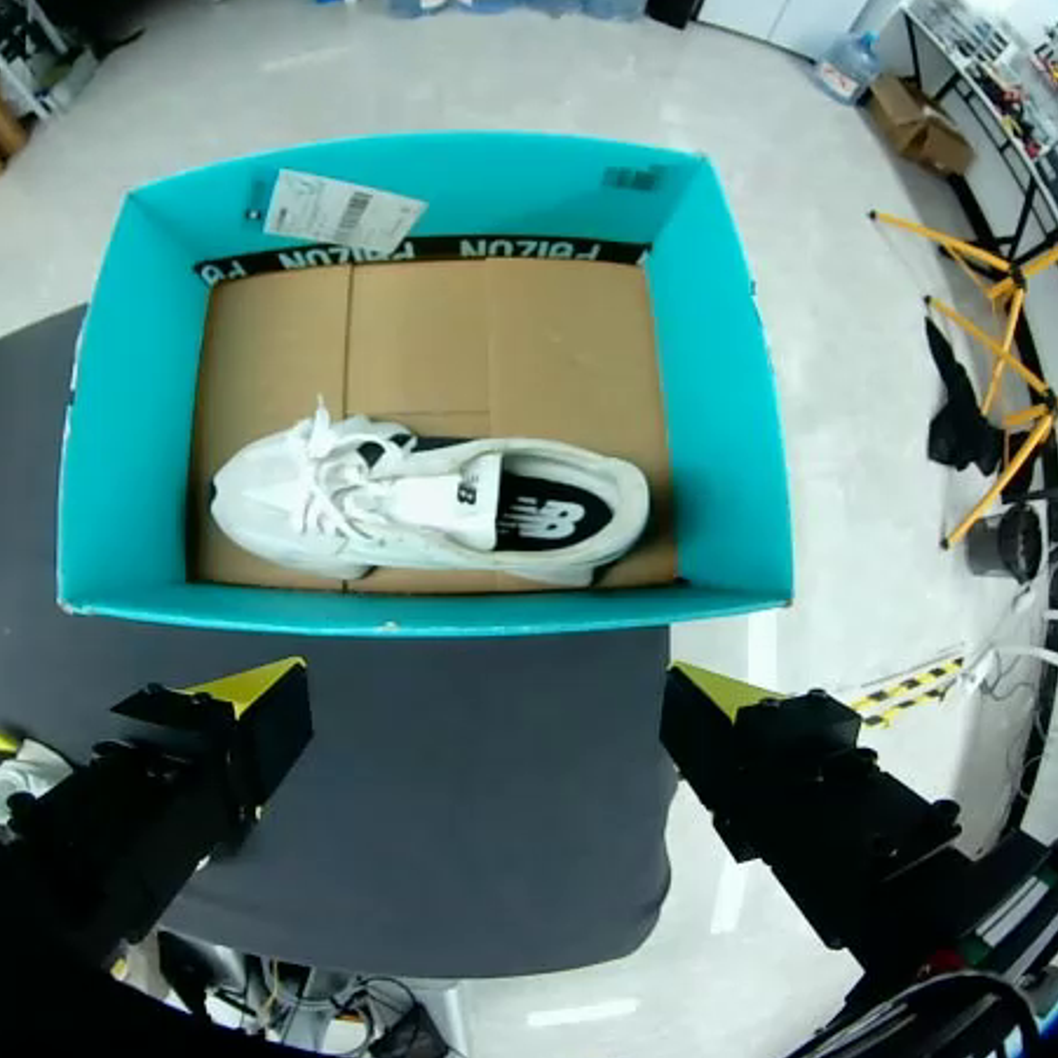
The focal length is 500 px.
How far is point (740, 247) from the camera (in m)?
0.23
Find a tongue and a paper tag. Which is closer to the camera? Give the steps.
Tongue: at (456, 503), depth ≈ 26.3 cm
Paper tag: at (322, 209), depth ≈ 30.5 cm
Compare the depths: 26.3 < 30.5
Answer: tongue
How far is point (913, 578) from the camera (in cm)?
115.4
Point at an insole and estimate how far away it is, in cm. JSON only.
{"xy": [540, 514], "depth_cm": 32.1}
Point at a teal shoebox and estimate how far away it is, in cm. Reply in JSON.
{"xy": [498, 193], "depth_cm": 30.3}
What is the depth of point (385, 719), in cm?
35.0
